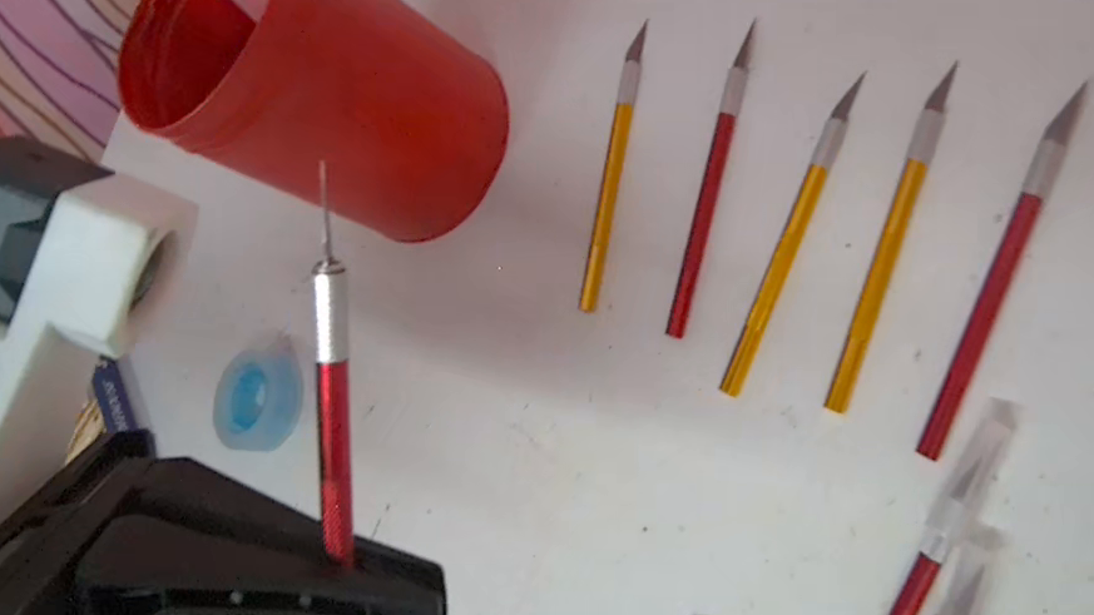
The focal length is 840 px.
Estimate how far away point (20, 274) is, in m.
0.180
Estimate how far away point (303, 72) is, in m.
0.336
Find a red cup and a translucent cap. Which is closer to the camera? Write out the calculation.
Red cup: pixel (286, 75), depth ≈ 33.1 cm
Translucent cap: pixel (980, 461), depth ≈ 28.3 cm
Compare the depths: 28.3 < 33.1
Answer: translucent cap
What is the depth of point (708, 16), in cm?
40.4
